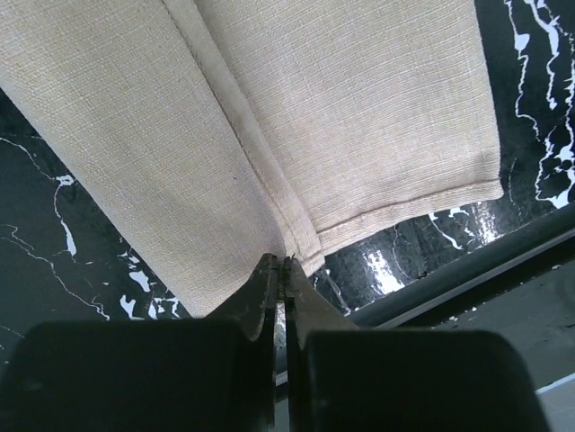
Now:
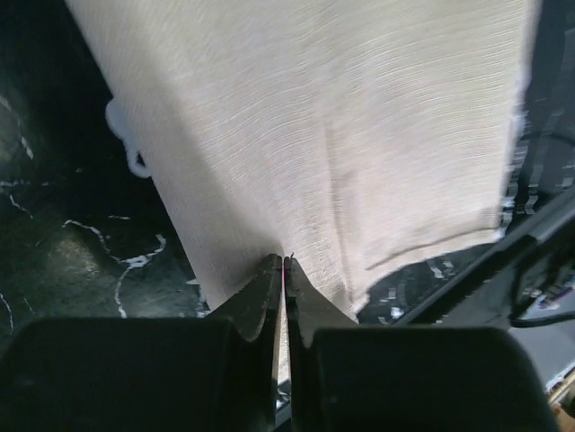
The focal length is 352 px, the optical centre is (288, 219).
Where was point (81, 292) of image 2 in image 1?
[26, 202]
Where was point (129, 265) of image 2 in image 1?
[59, 182]
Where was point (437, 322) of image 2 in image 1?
[472, 310]
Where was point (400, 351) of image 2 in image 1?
on the gripper
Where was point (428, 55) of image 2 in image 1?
out of view
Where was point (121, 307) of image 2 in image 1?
[62, 221]
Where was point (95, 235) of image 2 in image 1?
[24, 152]
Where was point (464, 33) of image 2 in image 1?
out of view
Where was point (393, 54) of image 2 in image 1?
out of view
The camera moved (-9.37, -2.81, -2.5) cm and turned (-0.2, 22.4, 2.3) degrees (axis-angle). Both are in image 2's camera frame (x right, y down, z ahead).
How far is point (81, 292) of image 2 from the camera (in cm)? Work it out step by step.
In image 1: (26, 202)
Lens distortion: small
Without the rotation = (26, 202) rotated by (0.2, -22.4, -2.3) degrees = (-300, 211)
Shift in x = -300 - 81 = -381 px
Pixels from centre = -300 - 288 = -588 px
Depth = (focal length × move right - pixels from centre × move ahead) / shift = (352 × (-9.37) - (-588) × (-2.5)) / (-381) = (-3298.24 - 1470) / (-381) = -4768.24 / (-381) = 12.5 cm
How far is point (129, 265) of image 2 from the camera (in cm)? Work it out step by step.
In image 1: (59, 182)
Lens distortion: small
Without the rotation = (59, 182) rotated by (0.2, -22.4, -2.3) degrees = (-226, 180)
Shift in x = -226 - 129 = -355 px
Pixels from centre = -226 - 288 = -514 px
Depth = (focal length × move right - pixels from centre × move ahead) / shift = (352 × (-9.37) - (-514) × (-2.5)) / (-355) = (-3298.24 - 1285) / (-355) = -4583.24 / (-355) = 12.9 cm
